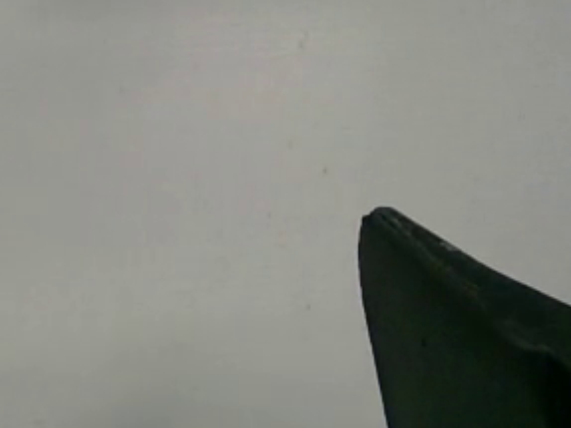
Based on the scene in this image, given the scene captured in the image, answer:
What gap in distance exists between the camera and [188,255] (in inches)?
15.72

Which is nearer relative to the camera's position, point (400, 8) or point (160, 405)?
point (160, 405)

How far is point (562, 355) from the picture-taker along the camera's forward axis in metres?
0.09

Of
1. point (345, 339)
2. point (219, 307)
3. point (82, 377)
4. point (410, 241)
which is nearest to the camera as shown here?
point (410, 241)

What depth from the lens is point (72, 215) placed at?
0.37 m

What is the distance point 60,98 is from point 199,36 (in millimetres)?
78

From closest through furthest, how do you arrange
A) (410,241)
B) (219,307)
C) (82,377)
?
1. (410,241)
2. (82,377)
3. (219,307)

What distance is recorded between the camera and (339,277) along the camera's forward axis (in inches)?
17.12

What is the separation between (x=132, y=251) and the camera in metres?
0.39

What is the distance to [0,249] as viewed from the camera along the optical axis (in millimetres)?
361

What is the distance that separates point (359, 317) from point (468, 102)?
0.448 feet

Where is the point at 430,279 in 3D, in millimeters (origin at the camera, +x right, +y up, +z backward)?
(19, -9, -112)

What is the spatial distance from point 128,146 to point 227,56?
0.07 meters

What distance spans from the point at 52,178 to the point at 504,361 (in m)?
0.31

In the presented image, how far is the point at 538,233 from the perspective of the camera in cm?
48.4

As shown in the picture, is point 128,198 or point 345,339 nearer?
point 128,198

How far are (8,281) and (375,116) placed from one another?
0.21 m

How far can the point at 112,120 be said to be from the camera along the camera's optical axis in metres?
0.38

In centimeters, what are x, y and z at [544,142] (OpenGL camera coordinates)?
(15.0, 4.3, -48.1)

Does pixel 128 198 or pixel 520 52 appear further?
pixel 520 52

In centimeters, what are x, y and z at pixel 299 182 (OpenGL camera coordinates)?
(0.6, 1.7, -42.0)

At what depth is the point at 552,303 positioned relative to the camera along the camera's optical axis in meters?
0.10
